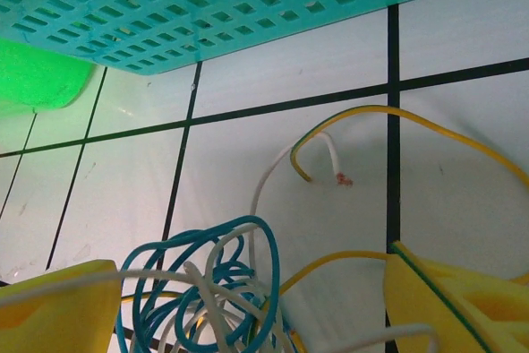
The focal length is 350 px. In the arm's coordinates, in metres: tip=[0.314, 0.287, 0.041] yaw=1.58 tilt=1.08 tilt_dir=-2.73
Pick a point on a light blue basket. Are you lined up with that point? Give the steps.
Light blue basket: pixel (151, 0)
Where the gripper would land if lowered straight down: (306, 287)
Error right in the image ≈ -0.018 m
Error up in the image ≈ 0.090 m
Image right, in the arm's axes = (cos(yaw), sin(yaw)) = (cos(1.58), sin(1.58)) = (-0.009, 1.000)
Image up, in the arm's axes = (-sin(yaw), cos(yaw)) = (-1.000, -0.009)
Move = error right × image right + error up × image up = -0.018 × (-0.009, 1.000) + 0.090 × (-1.000, -0.009) = (-0.090, -0.019) m
New position = tip + move = (0.314, 0.287) + (-0.090, -0.019) = (0.224, 0.268) m
Distance to move = √((-0.090)² + (-0.019)²) = 0.092 m
Lined up (within 0.02 m)? 0.092 ≥ 0.02, so no
